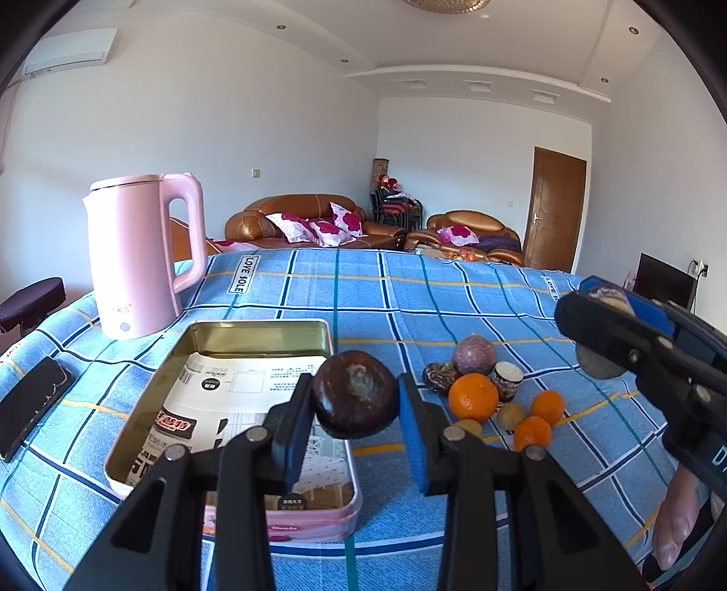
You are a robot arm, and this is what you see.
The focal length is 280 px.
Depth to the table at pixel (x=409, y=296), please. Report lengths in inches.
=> 17.1 inches
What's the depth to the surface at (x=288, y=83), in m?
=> 2.307 metres
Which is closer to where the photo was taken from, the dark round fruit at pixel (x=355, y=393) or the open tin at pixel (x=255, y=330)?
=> The dark round fruit
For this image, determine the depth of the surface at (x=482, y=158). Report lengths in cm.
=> 346.6 centimetres
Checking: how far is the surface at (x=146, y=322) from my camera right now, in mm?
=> 296 millimetres
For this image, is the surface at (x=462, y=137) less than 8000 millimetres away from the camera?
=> Yes
